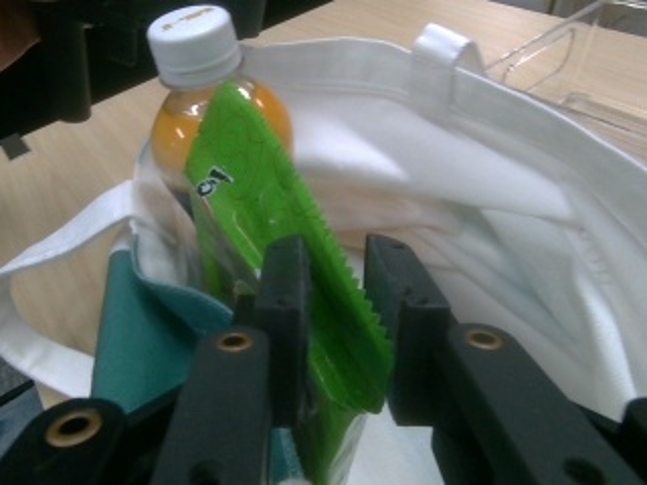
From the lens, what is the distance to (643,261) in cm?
16.0

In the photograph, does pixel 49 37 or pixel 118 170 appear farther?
pixel 118 170

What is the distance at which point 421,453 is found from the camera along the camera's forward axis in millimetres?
206

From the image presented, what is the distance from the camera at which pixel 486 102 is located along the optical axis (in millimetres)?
193

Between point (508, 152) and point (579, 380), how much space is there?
0.108 m

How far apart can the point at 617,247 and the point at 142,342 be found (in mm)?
184

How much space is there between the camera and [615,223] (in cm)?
16.8

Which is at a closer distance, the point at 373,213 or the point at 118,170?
the point at 373,213

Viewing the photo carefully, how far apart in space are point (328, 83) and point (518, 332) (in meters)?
0.167

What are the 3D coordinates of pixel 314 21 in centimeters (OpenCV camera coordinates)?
(-1.2, -28.0, 55.5)

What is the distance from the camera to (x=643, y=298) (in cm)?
15.9

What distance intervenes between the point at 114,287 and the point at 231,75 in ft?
0.336

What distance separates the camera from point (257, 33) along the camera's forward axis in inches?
9.21

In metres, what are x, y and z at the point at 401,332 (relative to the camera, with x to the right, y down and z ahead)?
(0.013, 0.016, 0.078)

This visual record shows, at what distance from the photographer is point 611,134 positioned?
355mm

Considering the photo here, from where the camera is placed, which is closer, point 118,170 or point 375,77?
point 375,77

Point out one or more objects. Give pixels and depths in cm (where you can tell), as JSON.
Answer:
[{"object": "green packet", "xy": [271, 221]}, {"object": "orange drink bottle", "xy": [197, 77], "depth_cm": 15.2}]

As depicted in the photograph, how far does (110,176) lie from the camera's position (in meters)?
0.376
